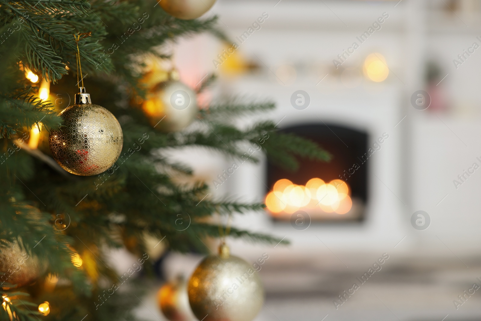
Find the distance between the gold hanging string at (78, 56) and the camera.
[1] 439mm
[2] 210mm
[1]
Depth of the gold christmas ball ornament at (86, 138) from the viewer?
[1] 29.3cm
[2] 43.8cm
[2]
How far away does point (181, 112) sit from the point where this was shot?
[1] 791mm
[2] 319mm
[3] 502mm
[3]
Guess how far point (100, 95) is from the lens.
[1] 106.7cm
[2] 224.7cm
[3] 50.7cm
[3]
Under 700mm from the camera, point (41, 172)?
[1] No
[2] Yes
[2]
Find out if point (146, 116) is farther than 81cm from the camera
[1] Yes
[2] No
[2]
